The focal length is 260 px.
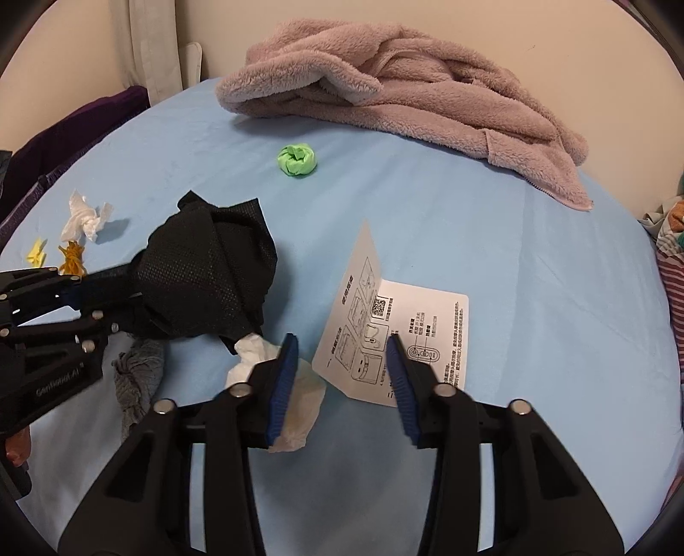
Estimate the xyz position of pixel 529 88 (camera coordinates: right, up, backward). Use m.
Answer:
(0.382, 0.379, -0.327)

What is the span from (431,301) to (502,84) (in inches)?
15.57

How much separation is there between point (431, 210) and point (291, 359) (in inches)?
7.62

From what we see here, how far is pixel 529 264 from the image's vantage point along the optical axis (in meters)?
0.205

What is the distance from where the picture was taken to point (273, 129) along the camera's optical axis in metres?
0.325

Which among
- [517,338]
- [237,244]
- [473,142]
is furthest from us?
[473,142]

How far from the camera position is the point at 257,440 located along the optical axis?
2.58 inches

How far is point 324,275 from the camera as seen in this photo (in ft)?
0.624

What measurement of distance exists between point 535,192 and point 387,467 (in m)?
0.367

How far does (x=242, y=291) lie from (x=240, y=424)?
6.8cm

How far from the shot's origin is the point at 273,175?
0.259 meters

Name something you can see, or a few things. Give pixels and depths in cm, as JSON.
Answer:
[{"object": "folded leaflet", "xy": [419, 317], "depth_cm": 17.3}, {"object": "soft white paper wad", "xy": [299, 398], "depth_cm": 11.7}]

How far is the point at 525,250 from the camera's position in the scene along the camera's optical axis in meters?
0.214

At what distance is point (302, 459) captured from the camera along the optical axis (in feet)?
0.396

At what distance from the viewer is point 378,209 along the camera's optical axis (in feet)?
0.761

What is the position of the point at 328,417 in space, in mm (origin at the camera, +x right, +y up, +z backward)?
(-8, -81, -136)

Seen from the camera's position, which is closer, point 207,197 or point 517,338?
point 517,338
